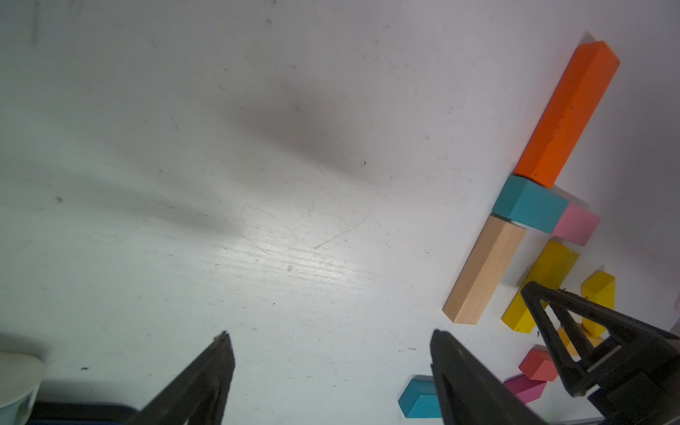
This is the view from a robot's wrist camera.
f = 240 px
L/R offset from the gripper to the yellow block at (x=543, y=280) - 200 millimetres right
the pink block at (x=576, y=224) left-right relation to gripper - right
the yellow block at (x=543, y=280) approach depth from the jaw tips - 114 millimetres
forward reach from the fingertips to the pink block at (x=576, y=224) - 121 millimetres
